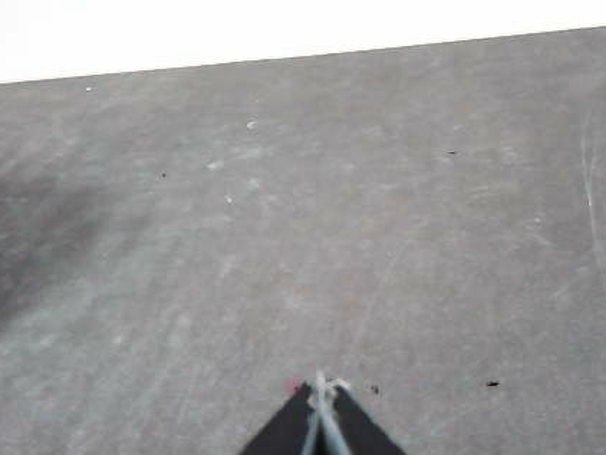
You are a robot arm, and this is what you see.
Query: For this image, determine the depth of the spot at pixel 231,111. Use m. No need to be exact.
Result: 0.61 m.
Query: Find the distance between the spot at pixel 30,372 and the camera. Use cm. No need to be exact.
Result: 33 cm.
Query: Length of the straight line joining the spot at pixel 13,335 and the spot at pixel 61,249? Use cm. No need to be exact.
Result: 9 cm.
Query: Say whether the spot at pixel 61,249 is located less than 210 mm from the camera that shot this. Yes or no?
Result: No.
